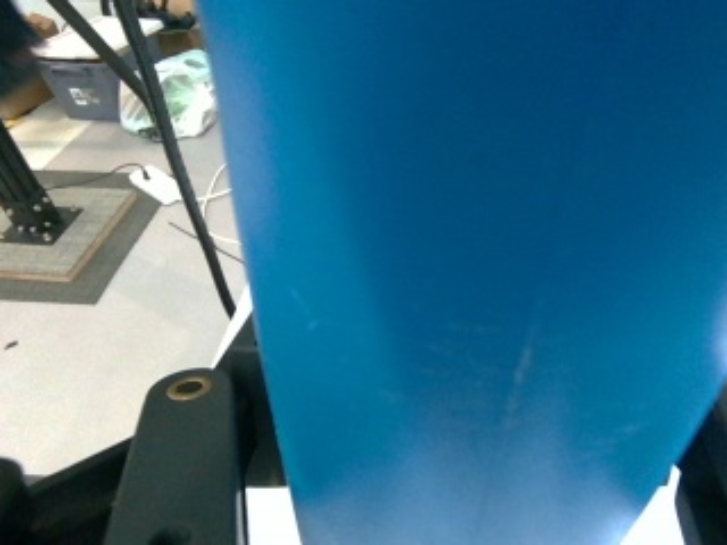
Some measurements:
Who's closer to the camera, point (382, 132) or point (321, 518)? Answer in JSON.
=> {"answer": "point (382, 132)"}
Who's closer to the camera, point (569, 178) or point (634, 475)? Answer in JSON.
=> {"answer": "point (569, 178)"}
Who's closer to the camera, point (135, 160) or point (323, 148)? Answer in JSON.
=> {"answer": "point (323, 148)"}
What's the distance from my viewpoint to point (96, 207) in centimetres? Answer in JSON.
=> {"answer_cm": 187.5}
